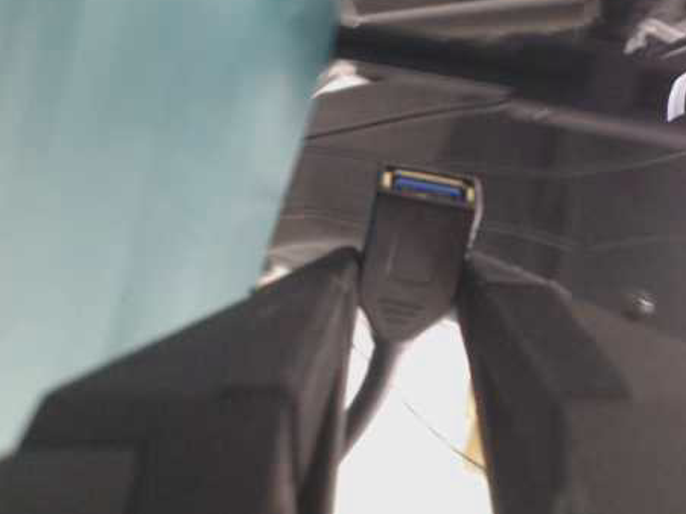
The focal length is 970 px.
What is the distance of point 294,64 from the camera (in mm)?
473

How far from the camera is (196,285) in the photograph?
47.9cm

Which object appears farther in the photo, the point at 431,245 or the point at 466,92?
the point at 466,92

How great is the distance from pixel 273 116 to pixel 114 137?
4.05 inches

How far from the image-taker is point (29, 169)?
359mm

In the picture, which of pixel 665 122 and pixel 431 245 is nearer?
pixel 431 245

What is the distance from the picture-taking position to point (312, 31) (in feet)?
1.568

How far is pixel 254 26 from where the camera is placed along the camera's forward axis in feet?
1.449

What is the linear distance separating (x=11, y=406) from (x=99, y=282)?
0.062m

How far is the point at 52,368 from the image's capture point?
40.4cm

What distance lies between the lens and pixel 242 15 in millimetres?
433

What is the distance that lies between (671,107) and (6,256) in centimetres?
27.9

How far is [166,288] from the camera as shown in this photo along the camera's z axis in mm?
458

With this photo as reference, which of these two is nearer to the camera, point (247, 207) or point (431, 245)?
point (431, 245)

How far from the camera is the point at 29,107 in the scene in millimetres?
349

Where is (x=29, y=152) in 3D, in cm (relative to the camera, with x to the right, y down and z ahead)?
(-11.5, -3.8, 35.6)

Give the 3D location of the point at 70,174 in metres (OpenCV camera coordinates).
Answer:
(-0.106, -0.032, 0.378)

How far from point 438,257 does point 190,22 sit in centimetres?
28.3

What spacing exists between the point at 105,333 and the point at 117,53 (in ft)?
0.408

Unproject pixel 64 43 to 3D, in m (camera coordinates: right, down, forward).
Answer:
(-0.103, -0.079, 0.355)

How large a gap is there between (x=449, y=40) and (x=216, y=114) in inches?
4.49
